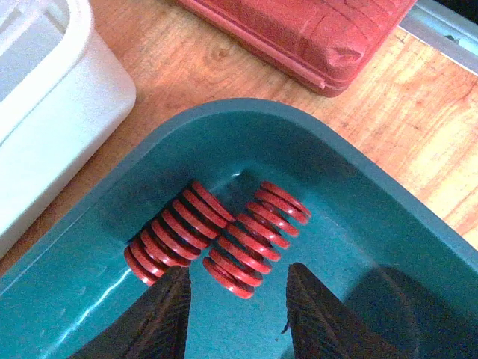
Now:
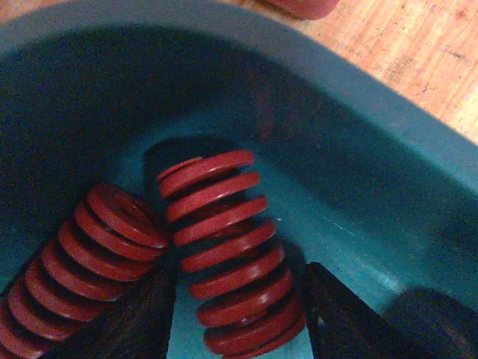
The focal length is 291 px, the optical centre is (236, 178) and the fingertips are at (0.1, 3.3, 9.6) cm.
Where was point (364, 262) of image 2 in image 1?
[350, 245]
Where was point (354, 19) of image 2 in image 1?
[354, 98]
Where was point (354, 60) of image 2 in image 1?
[353, 123]
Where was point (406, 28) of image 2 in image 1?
[386, 108]
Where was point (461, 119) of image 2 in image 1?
[416, 166]
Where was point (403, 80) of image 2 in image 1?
[382, 138]
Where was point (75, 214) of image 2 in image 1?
[184, 195]
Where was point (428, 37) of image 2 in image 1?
[399, 114]
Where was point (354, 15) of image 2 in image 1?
[354, 96]
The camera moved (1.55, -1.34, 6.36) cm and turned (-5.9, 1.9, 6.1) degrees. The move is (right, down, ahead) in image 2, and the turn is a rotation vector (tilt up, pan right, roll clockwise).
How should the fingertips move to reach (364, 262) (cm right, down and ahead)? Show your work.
Same point in image 1: (350, 245)
Lens distortion: small
Without the rotation = (350, 245) rotated by (5.9, -1.9, -6.1) degrees = (342, 202)
Parallax in y = 202 - 262 = -60 px
Pixels from centre = 202 - 178 = 24 px
Depth = (focal length * move down - pixels from centre * move ahead) / parallax = (291 * (-1.34) - 24 * 6.36) / (-60) = (-389.94 - 152.64) / (-60) = -542.58 / (-60) = 9.0 cm
Right of the camera = (x - centre x) * depth / focal length = (364 - 236) * 9.0 / 291 = 4.0 cm
Down from the camera = (y - centre y) * depth / focal length = (262 - 178) * 9.0 / 291 = 2.6 cm
From the fingertips = (right, down, depth) - fingertips = (4.0, 2.6, 9.0) - (0.1, 3.3, 9.6) = (3.9, -0.7, -0.6) cm
Between the fingers? maybe
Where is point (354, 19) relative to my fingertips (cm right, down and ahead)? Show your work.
Same point in image 1: (354, 98)
Lens distortion: small, but the shift is too small to rely on once the turn is undone
Depth: about 10.6 cm
Right of the camera = (x - centre x) * depth / focal length = (354 - 236) * 10.6 / 291 = 4.3 cm
Down from the camera = (y - centre y) * depth / focal length = (19 - 178) * 10.6 / 291 = -5.8 cm
From the fingertips = (right, down, depth) - fingertips = (4.3, -5.8, 10.6) - (0.1, 3.3, 9.6) = (4.2, -9.1, 1.0) cm
Between the fingers? no
